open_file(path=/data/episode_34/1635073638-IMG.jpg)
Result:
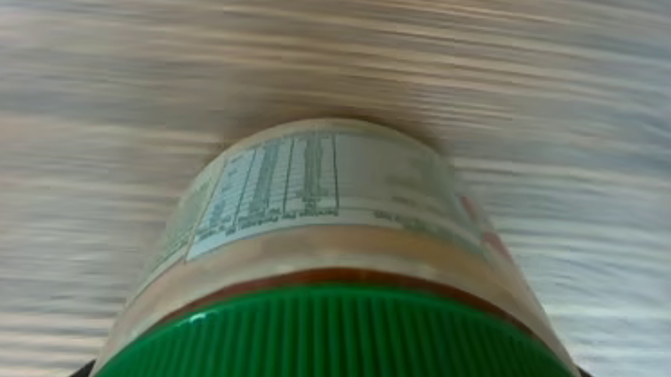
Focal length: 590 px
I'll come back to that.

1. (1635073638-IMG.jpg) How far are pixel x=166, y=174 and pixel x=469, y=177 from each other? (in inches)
about 2.5 in
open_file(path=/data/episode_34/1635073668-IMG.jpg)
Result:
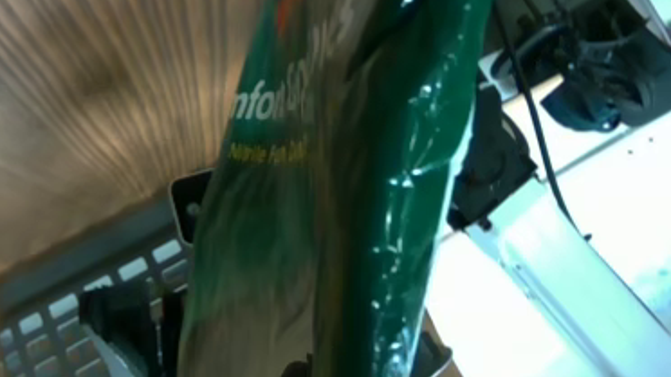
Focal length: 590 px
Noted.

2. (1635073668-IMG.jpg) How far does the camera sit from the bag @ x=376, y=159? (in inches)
about 2.5 in
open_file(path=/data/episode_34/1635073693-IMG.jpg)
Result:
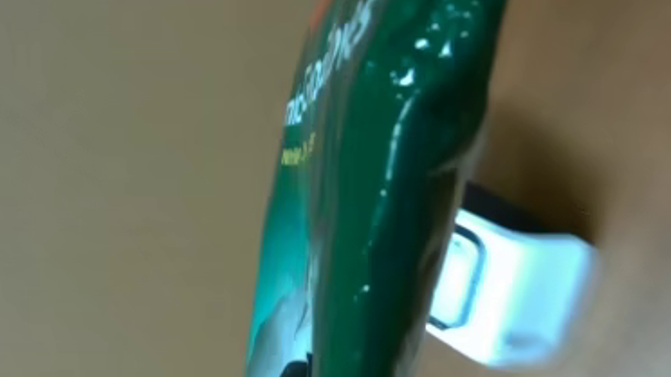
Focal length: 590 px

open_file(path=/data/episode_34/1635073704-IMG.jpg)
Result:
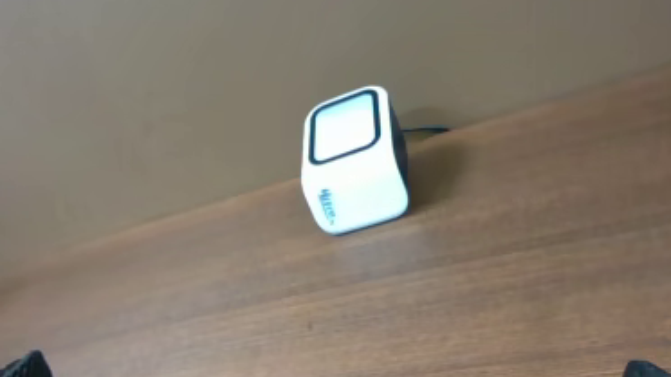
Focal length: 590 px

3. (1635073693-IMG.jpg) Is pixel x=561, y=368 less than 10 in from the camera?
nope
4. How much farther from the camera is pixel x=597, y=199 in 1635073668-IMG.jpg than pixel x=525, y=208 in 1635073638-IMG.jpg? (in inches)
95.5 in
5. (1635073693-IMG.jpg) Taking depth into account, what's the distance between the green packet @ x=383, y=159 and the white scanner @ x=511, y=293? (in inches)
about 11.7 in
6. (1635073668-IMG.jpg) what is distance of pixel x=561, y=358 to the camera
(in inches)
about 95.1 in
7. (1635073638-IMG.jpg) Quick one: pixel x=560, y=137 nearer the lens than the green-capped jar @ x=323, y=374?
nope
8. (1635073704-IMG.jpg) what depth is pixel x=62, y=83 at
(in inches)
about 27.5 in
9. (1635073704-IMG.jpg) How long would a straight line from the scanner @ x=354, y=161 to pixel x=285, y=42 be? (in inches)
about 7.2 in
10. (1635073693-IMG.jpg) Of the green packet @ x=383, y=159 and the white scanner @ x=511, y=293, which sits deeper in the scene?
the white scanner
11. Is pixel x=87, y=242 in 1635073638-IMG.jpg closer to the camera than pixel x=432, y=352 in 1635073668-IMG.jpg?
yep
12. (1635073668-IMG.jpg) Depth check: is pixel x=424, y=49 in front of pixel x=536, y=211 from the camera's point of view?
yep
